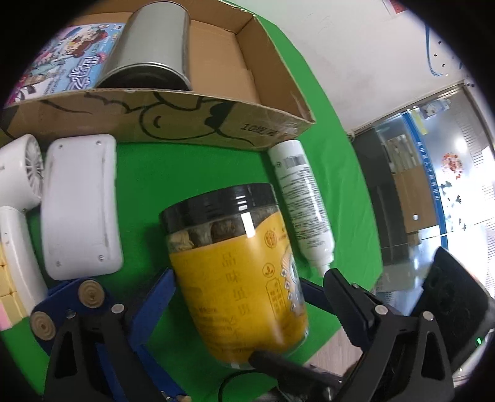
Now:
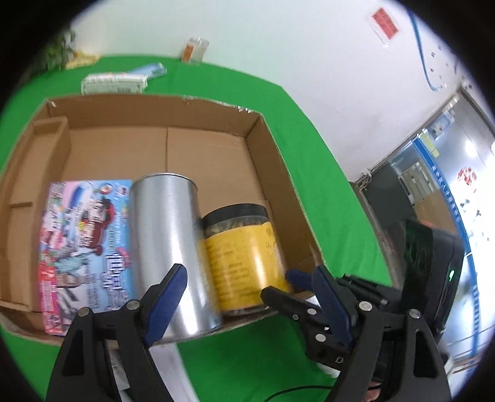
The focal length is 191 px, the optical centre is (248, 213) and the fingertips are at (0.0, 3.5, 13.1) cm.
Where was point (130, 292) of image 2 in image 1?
[93, 79]
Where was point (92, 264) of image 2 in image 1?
[66, 63]
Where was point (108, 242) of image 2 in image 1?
[91, 50]
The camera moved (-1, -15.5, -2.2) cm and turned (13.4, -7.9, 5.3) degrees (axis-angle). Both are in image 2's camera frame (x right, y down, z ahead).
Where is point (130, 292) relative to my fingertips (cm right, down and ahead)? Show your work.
In image 1: (93, 79)
Lens distortion: too large to triangulate
Estimated depth ≈ 14.9 cm
Right of the camera ≈ -11.7 cm
Down from the camera ≈ 7.9 cm
From the fingertips = (right, down, depth) - fingertips = (-11.7, 7.9, 14.9) - (0.0, 3.5, 13.1) = (-11.7, 4.4, 1.8) cm
Between the fingers? no
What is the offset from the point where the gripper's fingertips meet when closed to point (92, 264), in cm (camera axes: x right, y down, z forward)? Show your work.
In image 1: (66, 63)
Lens distortion: too large to triangulate
Estimated depth ≈ 13.9 cm
Right of the camera ≈ -15.9 cm
Down from the camera ≈ 5.2 cm
From the fingertips = (right, down, depth) - fingertips = (-15.9, 5.2, 13.9) - (0.0, 3.5, 13.1) = (-15.9, 1.7, 0.8) cm
Between the fingers? no
